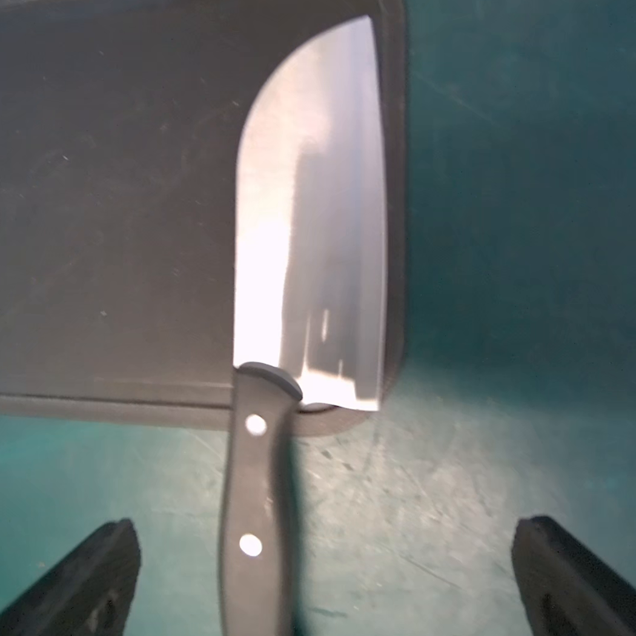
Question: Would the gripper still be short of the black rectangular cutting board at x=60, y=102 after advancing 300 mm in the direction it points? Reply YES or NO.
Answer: NO

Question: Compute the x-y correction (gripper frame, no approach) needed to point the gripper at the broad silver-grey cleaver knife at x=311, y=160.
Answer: Left: 8 mm, then up: 68 mm

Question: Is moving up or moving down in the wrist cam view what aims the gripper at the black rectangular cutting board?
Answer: Up

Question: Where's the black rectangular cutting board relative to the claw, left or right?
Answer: Left

